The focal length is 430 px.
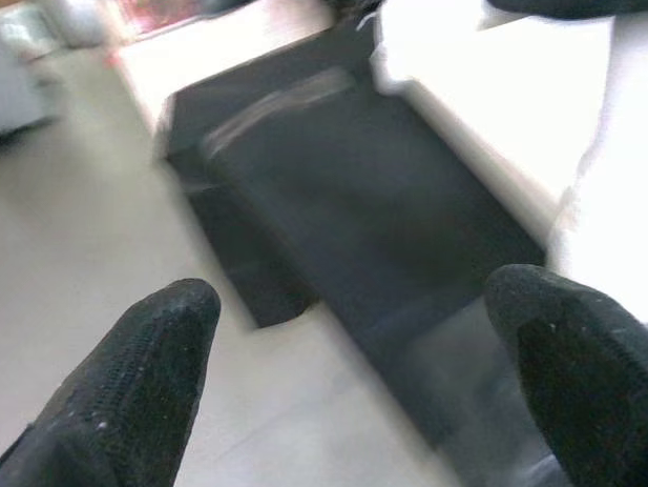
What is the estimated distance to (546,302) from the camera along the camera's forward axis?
3.05 inches

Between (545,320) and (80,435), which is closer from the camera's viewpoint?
(80,435)

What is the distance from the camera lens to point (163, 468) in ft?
0.232

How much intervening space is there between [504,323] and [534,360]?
0.013m

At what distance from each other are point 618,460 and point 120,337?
7.9cm

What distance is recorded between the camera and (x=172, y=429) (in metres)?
0.074

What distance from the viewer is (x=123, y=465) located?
0.060 meters

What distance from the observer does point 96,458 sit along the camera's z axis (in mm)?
57

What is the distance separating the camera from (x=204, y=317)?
9.1 centimetres

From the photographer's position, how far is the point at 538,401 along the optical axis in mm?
81

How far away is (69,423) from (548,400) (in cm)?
7.8

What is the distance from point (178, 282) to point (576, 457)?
0.084 metres

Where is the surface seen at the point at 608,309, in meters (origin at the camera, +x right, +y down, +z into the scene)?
(0.046, 0.011, 0.069)

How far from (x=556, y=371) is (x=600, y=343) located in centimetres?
1.3

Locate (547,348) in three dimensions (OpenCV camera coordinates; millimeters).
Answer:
(41, 19, 77)

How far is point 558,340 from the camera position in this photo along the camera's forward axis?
74mm

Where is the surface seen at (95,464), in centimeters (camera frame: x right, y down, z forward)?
(-3.1, 2.9, 5.6)

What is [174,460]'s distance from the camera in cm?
7.6
